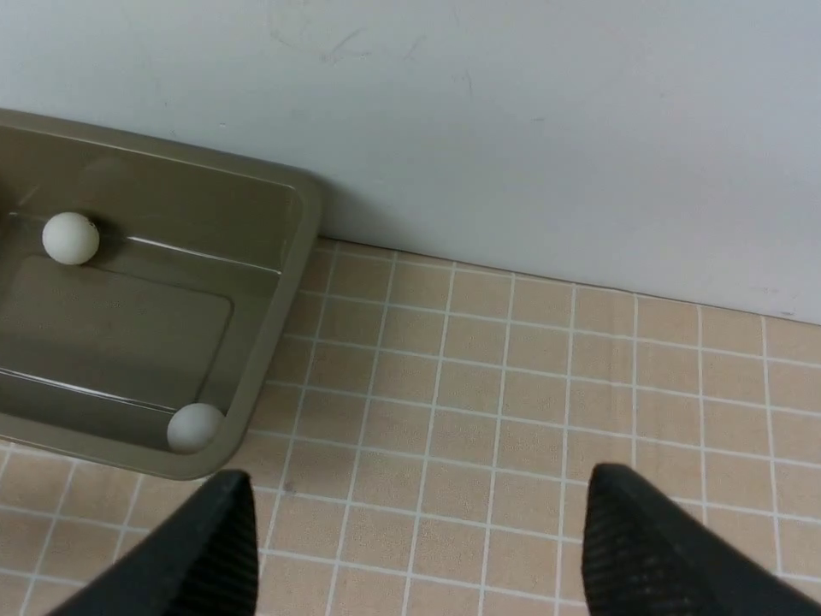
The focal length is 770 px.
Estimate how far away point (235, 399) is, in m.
0.47
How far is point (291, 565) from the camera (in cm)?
50.7
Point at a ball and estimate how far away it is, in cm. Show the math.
Pixel: (69, 233)
Endpoints: (70, 212), (70, 263)
Size in the image = 263 - 212 = 51 px
True size ~ 3.9 cm
Distance = focal length * true size / size in the image = 770 * 3.9 / 51 = 58.9 cm
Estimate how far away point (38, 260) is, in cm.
61.7
